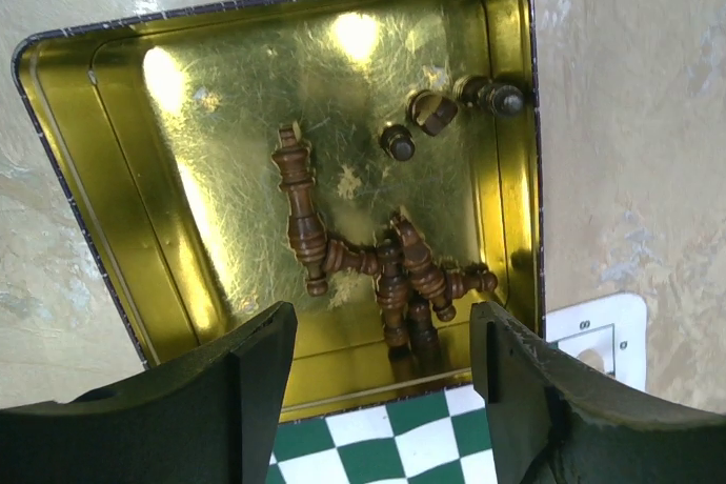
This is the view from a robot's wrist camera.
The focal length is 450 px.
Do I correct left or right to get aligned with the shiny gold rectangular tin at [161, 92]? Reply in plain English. The shiny gold rectangular tin at [161, 92] is positioned to the gripper's left.
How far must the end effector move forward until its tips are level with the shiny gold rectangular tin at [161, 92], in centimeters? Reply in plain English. Along where the gripper points, the separation between its tips and the shiny gold rectangular tin at [161, 92] is 9.3 centimeters.
